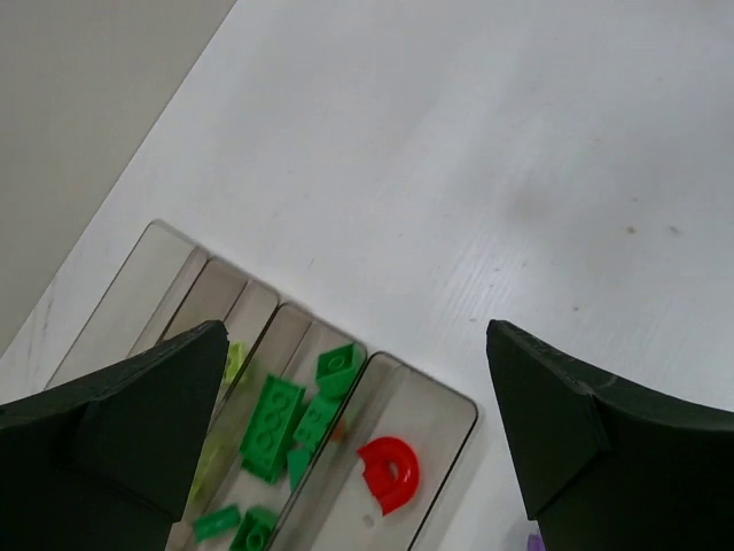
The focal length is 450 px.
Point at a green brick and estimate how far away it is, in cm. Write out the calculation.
Position in the image: (268, 435)
Opposite edges: (254, 474), (291, 384)
Apparent span = √((291 - 254)² + (474 - 384)²) = 97 px
Actual span ≈ 7.4 cm
Depth = focal length · actual span / apparent span = 450 · 7.4 / 97 = 34.3 cm
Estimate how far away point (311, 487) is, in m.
0.33
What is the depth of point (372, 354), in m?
0.36
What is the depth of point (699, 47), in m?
0.35
